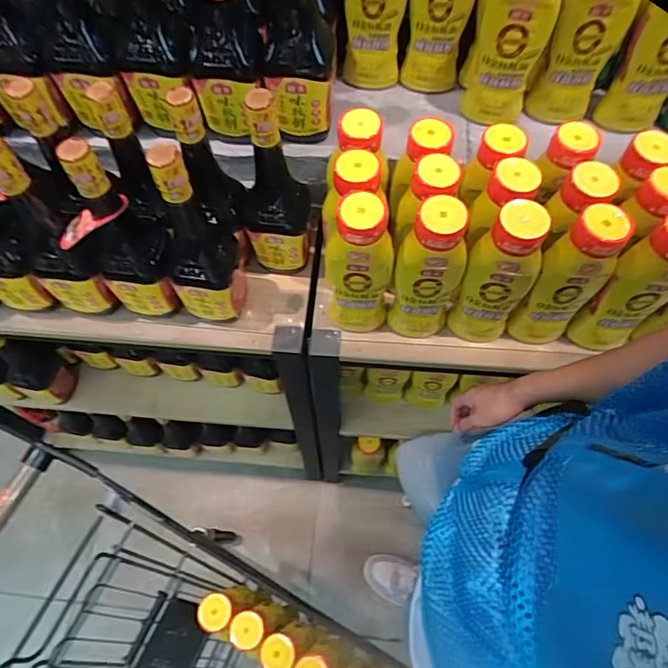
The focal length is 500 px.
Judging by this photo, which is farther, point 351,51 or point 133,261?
point 351,51

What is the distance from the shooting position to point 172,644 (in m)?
0.746

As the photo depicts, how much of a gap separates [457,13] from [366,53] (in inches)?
4.88

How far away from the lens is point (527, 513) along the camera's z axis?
0.423 m

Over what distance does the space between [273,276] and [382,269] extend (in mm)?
223

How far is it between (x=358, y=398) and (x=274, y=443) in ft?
1.077

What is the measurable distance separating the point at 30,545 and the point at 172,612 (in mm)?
791

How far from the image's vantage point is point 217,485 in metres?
1.433

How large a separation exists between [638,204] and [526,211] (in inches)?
5.82

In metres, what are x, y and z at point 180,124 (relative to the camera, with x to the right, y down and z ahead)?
(-0.167, -0.228, 0.543)

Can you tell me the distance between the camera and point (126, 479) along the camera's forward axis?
1.379 m

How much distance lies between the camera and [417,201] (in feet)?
1.843

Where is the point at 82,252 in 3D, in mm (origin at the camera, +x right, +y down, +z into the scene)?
(-295, -96, 585)

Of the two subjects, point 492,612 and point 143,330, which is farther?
point 143,330

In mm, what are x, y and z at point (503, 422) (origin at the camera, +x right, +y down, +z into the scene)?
(222, 116, 652)

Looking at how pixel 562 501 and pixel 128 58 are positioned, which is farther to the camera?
pixel 128 58

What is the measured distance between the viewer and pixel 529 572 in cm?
40.0

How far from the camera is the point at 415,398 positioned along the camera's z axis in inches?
39.52

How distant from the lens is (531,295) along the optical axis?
0.601 metres

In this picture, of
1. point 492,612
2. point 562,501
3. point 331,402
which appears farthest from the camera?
point 331,402

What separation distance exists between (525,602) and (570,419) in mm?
232

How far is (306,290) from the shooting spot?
2.402 ft

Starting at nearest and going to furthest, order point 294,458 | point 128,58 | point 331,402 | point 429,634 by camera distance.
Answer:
point 429,634 < point 128,58 < point 331,402 < point 294,458
